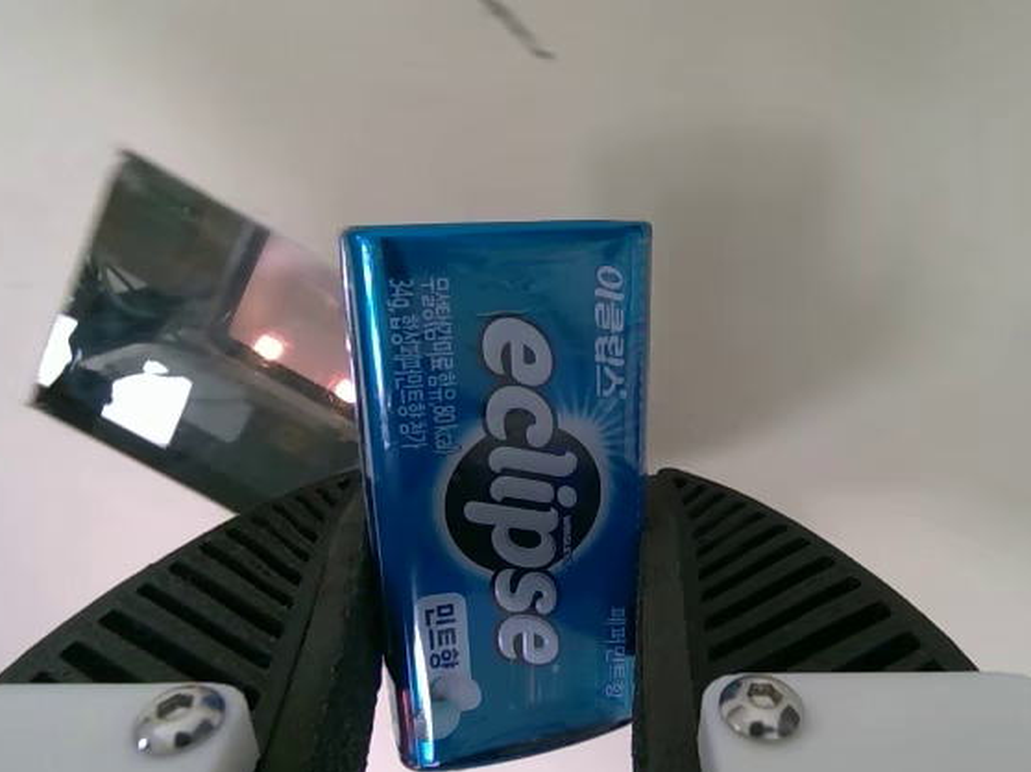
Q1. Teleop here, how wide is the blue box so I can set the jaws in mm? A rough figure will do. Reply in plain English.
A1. The blue box has a width of 36 millimetres.

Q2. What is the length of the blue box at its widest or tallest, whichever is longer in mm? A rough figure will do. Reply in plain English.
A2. In real life, the blue box is about 74 millimetres long.

